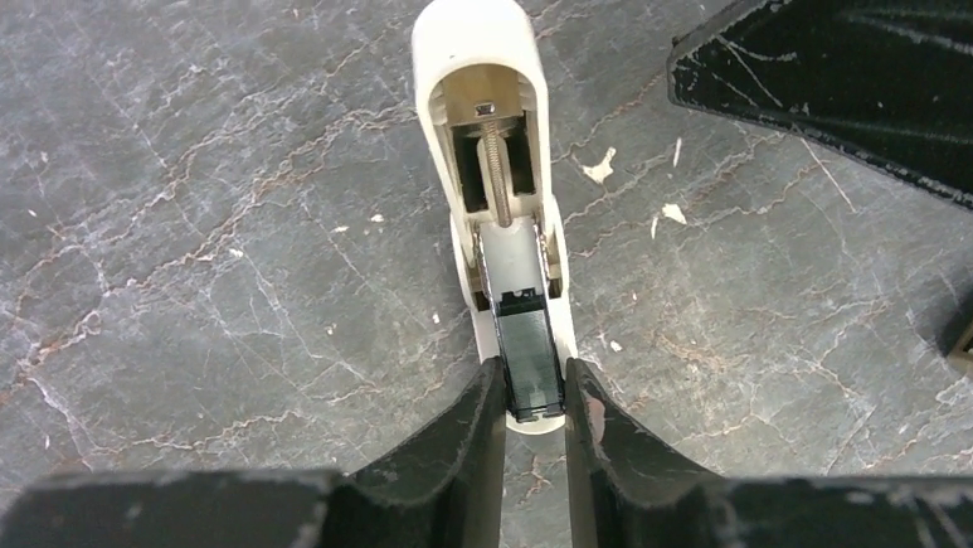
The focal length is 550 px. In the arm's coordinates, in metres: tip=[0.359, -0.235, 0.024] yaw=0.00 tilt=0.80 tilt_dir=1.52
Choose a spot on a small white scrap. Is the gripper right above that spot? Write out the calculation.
Small white scrap: pixel (598, 173)
Going straight down, the gripper lands at: (535, 372)
Error right in the image: about 0.018 m
Error up in the image: about 0.055 m
Image right, in the arm's axes = (cos(yaw), sin(yaw)) = (cos(0.00), sin(0.00)) = (1.000, 0.000)
Image up, in the arm's axes = (-sin(yaw), cos(yaw)) = (0.000, 1.000)
Move = error right * image right + error up * image up = 0.018 * (1.000, 0.000) + 0.055 * (0.000, 1.000) = (0.018, 0.055) m
Goal = tip + move = (0.359, -0.235) + (0.018, 0.055) = (0.377, -0.180) m
Length of the move = sqrt(0.018^2 + 0.055^2) = 0.058 m
Lined up (within 0.02 m)? 0.058 >= 0.02, so no
